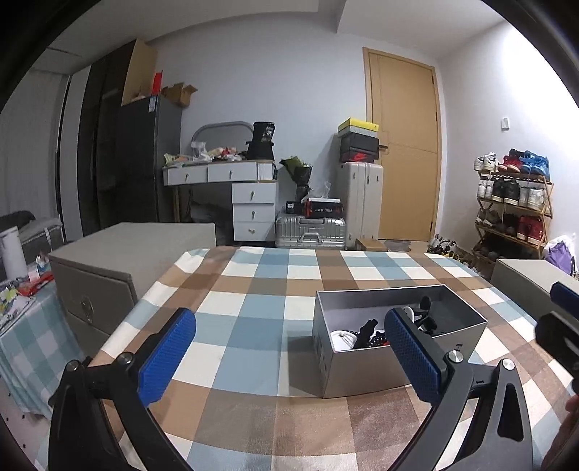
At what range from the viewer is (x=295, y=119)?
1.86m

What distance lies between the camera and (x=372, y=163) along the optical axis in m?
1.64

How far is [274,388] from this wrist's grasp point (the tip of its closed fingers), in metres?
0.11

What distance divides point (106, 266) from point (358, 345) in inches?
16.86

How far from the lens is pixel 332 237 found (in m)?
1.48

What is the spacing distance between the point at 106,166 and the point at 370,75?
284.6 centimetres

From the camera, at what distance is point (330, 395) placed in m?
0.17

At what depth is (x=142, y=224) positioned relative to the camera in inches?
24.43

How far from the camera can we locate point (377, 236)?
169.6cm

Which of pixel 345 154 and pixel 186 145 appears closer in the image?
pixel 345 154

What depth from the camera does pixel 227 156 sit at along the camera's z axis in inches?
64.09

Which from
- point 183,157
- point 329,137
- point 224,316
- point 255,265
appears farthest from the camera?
point 329,137

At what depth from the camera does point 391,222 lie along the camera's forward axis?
216.8 centimetres

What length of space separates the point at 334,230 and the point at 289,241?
1.019 ft

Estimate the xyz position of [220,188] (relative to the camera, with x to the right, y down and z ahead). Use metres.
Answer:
(-0.663, -0.573, 2.019)

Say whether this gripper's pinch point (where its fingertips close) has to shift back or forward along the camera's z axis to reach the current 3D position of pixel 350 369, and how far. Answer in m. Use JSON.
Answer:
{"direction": "forward", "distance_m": 0.025}

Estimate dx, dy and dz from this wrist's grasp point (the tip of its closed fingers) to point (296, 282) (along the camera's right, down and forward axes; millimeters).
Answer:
(11, 27, 267)

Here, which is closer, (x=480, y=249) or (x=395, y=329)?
(x=395, y=329)

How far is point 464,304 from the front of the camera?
200 mm

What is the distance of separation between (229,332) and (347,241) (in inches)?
60.54

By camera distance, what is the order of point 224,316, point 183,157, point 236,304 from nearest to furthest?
point 224,316 < point 236,304 < point 183,157

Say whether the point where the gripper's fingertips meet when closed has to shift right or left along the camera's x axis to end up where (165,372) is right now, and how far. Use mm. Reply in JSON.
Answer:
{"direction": "left", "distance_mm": 49}

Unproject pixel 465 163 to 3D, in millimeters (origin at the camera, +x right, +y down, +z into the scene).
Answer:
(1734, -831, 1570)

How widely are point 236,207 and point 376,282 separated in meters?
1.46

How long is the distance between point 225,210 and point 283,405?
1950mm

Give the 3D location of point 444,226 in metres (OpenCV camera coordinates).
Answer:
(1.712, -0.231, 2.028)

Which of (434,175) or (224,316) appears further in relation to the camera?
(434,175)
